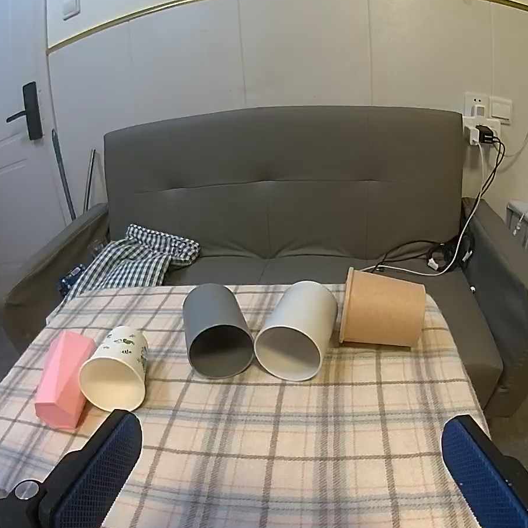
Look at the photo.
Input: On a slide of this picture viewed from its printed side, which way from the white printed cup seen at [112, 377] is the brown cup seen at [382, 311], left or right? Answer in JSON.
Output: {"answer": "right"}
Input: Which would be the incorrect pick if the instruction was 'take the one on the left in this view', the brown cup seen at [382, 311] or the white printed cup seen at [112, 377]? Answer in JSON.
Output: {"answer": "the brown cup"}
